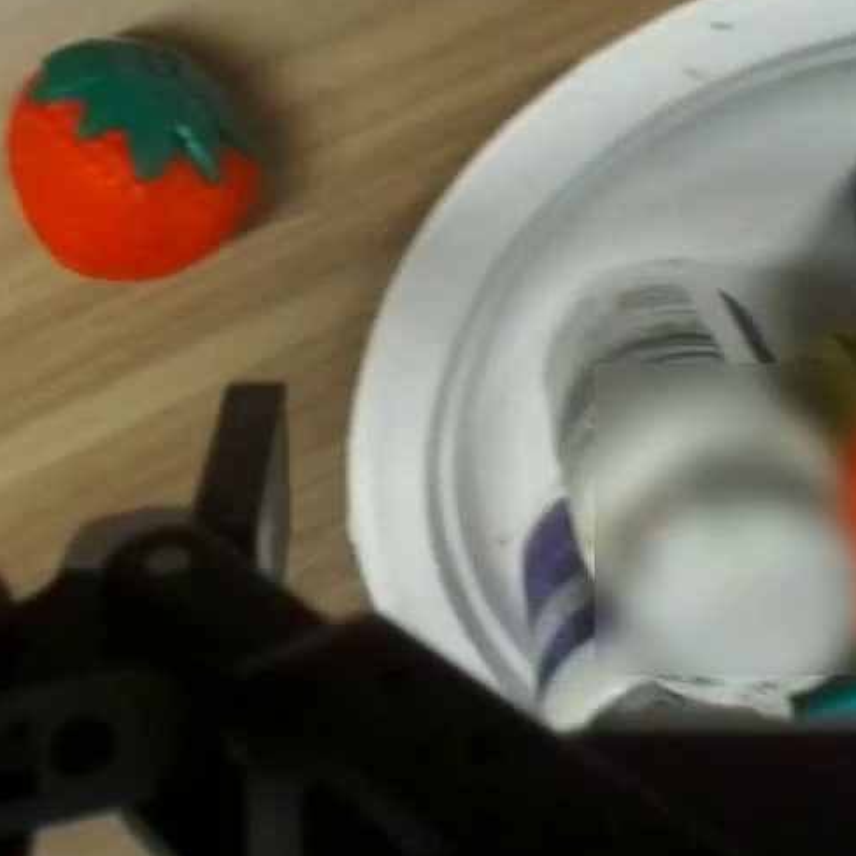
Straight-line distance, the strawberry seen at x=134, y=169 to the white plate seen at x=679, y=155? Use centimetres. No need to be exact.
11 cm
Does the strawberry seen at x=134, y=169 measure less than 9 cm from side to side?
yes
